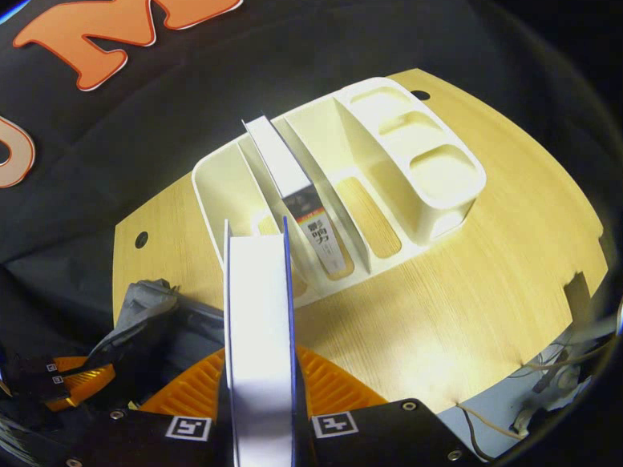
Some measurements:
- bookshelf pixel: <443, 198>
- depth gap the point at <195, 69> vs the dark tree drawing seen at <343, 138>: No dark tree drawing in view
